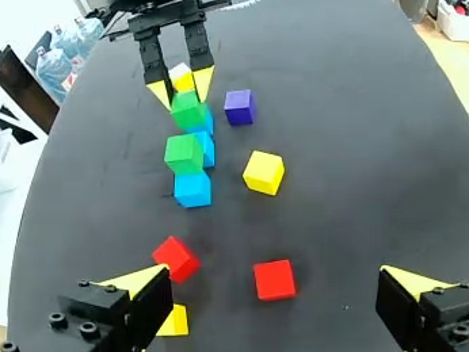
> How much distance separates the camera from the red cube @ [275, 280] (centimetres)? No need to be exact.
22 cm
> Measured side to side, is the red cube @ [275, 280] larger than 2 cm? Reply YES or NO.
YES
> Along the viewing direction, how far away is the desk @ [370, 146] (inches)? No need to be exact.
12 in
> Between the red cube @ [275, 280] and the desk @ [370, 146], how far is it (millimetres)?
181 mm
